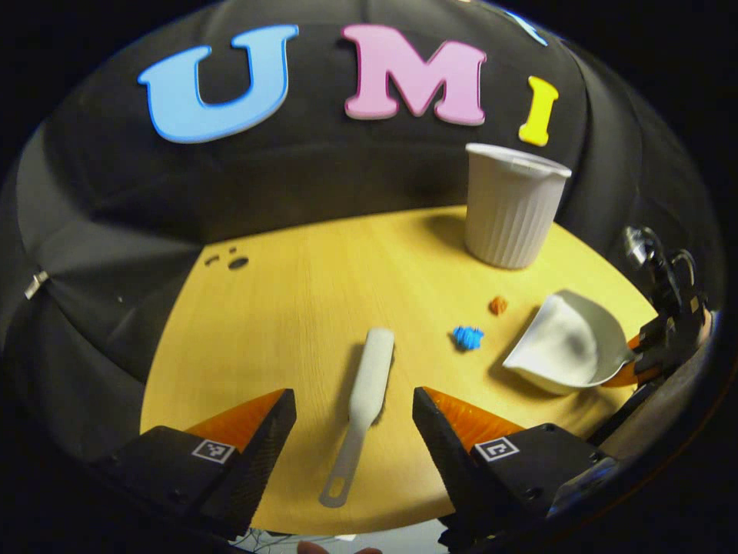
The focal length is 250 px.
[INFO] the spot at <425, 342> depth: 336 mm
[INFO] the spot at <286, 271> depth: 477 mm
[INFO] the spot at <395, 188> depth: 568 mm
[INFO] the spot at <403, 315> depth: 378 mm
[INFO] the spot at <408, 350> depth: 326 mm
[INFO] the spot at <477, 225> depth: 459 mm
